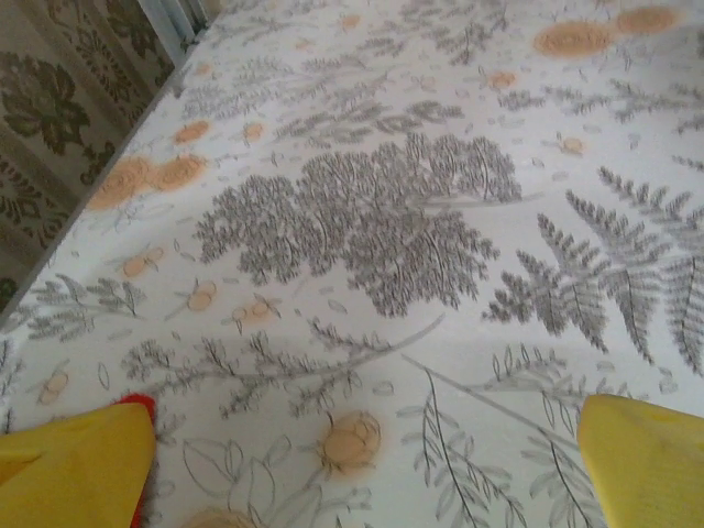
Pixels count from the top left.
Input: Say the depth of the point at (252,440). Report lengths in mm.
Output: approximately 146mm
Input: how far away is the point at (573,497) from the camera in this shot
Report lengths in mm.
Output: approximately 117mm
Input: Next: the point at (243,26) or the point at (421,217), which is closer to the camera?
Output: the point at (421,217)
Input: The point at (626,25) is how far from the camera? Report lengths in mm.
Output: approximately 243mm
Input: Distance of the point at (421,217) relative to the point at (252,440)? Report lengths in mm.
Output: approximately 112mm
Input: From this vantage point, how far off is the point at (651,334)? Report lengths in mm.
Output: approximately 139mm
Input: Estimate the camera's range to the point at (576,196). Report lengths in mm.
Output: approximately 178mm
